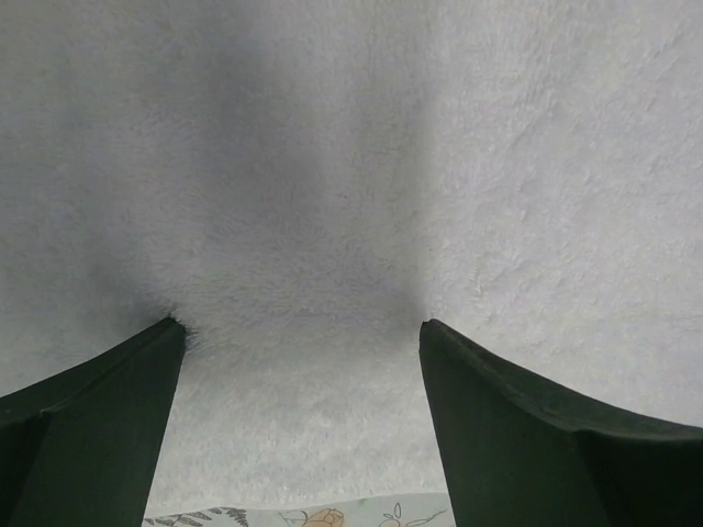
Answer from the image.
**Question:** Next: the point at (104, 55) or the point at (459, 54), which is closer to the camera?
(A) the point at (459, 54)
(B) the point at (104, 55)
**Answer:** B

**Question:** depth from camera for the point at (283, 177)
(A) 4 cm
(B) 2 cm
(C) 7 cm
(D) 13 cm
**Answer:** D

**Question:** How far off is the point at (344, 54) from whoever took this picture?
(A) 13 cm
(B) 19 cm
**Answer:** A

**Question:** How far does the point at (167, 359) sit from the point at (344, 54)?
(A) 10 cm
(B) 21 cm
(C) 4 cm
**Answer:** A

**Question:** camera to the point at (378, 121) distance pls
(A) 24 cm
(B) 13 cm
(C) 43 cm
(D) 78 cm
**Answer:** B

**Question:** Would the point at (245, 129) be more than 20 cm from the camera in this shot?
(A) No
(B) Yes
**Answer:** A

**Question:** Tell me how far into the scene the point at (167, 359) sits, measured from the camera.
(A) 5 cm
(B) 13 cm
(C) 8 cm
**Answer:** B

